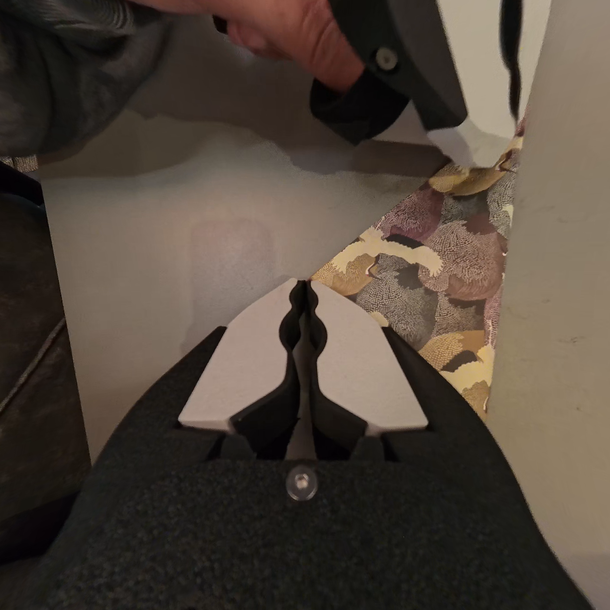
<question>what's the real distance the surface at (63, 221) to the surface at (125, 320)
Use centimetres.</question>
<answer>8.1 centimetres or so.</answer>
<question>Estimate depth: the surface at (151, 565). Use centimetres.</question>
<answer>The depth is 3.9 centimetres.</answer>
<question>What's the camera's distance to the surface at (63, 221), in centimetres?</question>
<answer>I'd estimate 17.2 centimetres.</answer>
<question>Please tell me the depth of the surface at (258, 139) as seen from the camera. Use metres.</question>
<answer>It's 0.151 metres away.</answer>
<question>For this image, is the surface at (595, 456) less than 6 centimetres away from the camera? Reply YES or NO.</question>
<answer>NO.</answer>
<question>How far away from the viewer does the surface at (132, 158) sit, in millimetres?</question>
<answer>It's 164 millimetres away.</answer>
